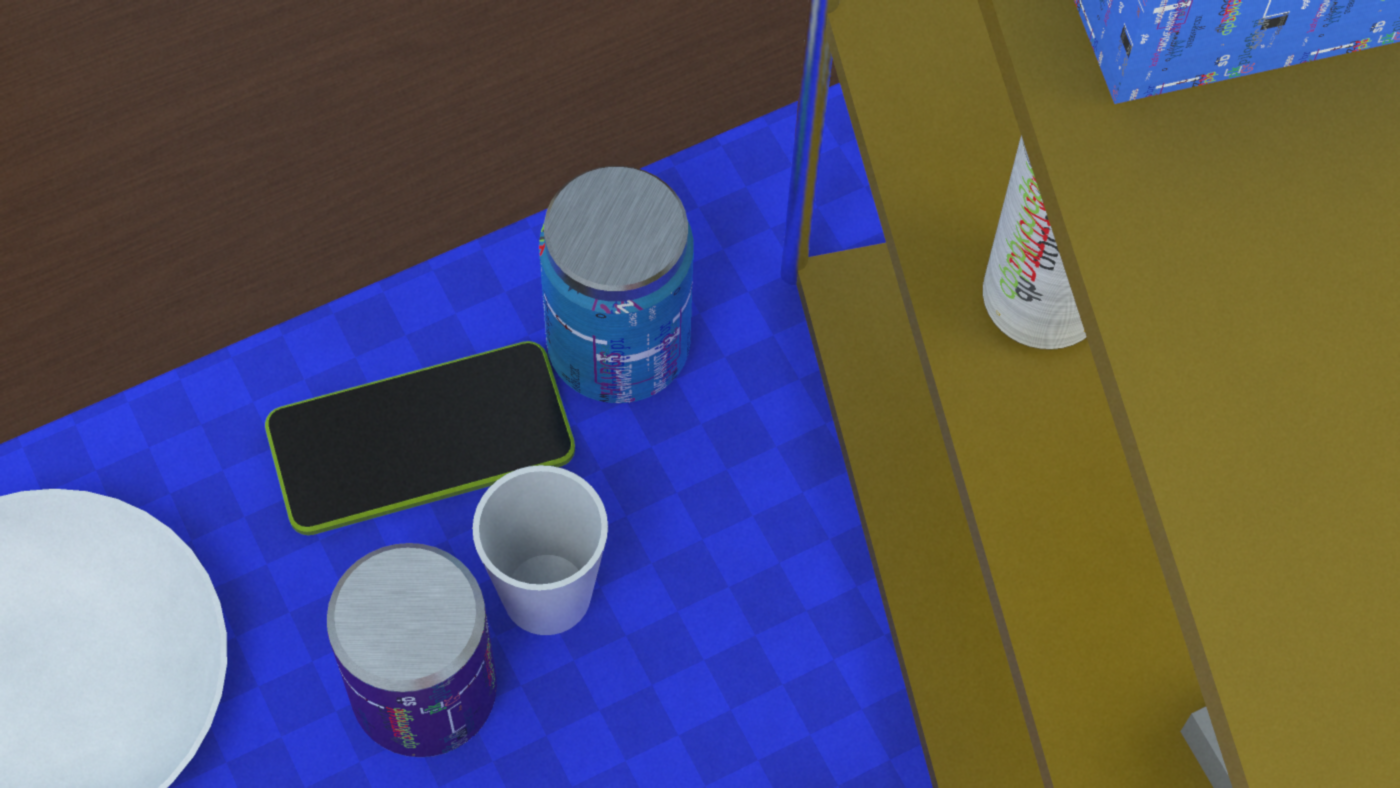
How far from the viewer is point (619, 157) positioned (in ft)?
7.348

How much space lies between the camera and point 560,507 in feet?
4.106

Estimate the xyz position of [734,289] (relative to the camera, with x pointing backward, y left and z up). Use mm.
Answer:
(-1370, -19, 57)

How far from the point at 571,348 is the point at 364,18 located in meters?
1.085

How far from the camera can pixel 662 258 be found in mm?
1230

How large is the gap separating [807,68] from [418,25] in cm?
117.3

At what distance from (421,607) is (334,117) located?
115.4cm

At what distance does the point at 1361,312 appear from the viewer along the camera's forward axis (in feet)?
2.614

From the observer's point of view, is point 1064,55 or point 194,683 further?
point 194,683

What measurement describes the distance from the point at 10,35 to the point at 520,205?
1.645ft

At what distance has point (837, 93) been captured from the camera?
142.6 cm

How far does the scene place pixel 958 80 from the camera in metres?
1.122

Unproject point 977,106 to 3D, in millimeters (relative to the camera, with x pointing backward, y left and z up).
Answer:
(-1116, -124, 128)

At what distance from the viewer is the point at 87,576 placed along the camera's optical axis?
1280 millimetres

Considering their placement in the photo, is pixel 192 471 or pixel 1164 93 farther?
pixel 192 471

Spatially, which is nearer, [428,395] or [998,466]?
[998,466]

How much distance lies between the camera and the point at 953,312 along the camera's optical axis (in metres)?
1.071

